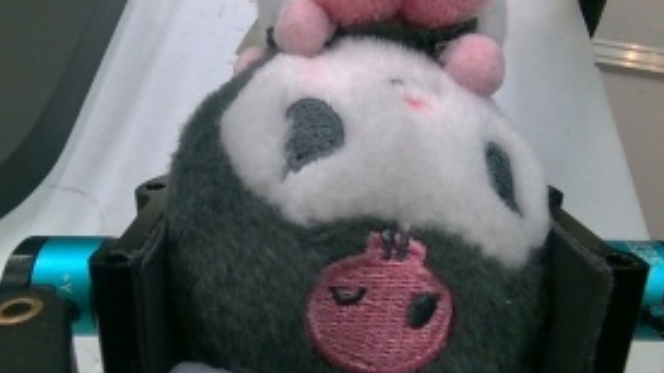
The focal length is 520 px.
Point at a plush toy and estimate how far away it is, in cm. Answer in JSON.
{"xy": [359, 212], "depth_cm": 5.7}
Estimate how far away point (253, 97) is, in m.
0.065
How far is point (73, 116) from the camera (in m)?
0.282
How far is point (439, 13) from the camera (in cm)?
7.0
